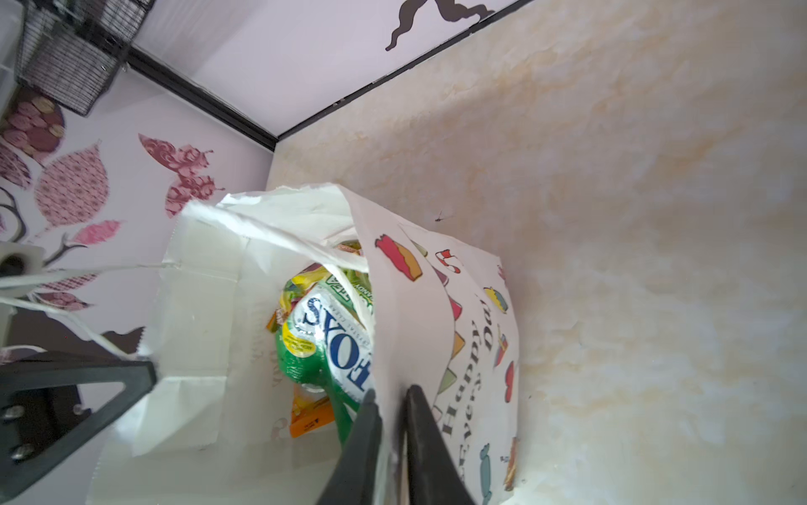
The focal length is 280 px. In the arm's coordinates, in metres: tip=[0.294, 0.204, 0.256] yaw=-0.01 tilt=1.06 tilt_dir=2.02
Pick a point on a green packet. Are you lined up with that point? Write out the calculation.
Green packet: at (320, 337)
Going straight down, the gripper lands at: (453, 394)
Gap right in the image: about -0.100 m
Gap up in the image: about 0.032 m
Image right, in the arm's axes = (cos(yaw), sin(yaw)) = (cos(-0.01), sin(-0.01)) = (1.000, -0.010)
Image up, in the arm's axes = (-sin(yaw), cos(yaw)) = (0.010, 1.000)
Move = gap right * image right + gap up * image up = -0.100 * (1.000, -0.010) + 0.032 * (0.010, 1.000) = (-0.100, 0.033) m
Goal = tip + move = (0.294, 0.204) + (-0.100, 0.033) = (0.194, 0.237) m
Distance to move = sqrt((-0.100)^2 + 0.033^2) = 0.105 m
Lined up (within 0.02 m)? 0.105 >= 0.02, so no
